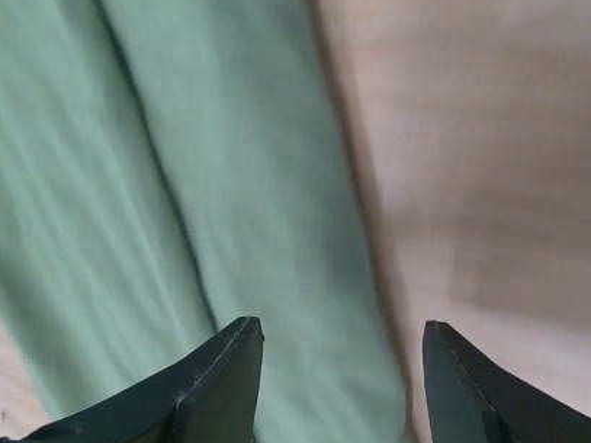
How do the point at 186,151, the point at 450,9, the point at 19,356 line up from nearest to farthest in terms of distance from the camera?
1. the point at 450,9
2. the point at 186,151
3. the point at 19,356

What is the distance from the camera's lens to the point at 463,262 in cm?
15.1

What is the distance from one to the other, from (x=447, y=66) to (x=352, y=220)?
0.051m

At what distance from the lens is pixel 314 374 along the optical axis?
0.645 feet

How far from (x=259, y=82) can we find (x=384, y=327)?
82 millimetres

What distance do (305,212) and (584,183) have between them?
0.260 feet

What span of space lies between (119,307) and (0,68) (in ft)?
0.335

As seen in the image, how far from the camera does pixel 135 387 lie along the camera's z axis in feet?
0.311

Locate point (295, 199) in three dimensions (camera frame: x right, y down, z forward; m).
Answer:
(0.000, -0.006, 0.174)

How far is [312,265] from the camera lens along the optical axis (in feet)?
0.589

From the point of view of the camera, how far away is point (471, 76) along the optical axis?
0.439 ft

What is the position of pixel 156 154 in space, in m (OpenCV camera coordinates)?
(-0.047, -0.023, 0.201)

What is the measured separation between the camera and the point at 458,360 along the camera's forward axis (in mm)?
103

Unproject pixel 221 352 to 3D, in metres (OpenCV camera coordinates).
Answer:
(-0.014, 0.026, 0.111)

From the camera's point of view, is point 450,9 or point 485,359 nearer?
point 485,359

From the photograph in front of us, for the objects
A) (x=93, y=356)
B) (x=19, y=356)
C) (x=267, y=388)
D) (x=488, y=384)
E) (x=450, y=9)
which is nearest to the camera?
(x=488, y=384)

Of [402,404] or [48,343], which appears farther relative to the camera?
[48,343]

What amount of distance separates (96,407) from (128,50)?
0.442ft

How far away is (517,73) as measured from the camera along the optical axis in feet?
0.419

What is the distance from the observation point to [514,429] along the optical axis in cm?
7.0

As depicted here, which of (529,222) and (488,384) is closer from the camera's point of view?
(488,384)

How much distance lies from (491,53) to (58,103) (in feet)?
0.518

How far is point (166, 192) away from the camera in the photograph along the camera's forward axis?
20.4 centimetres
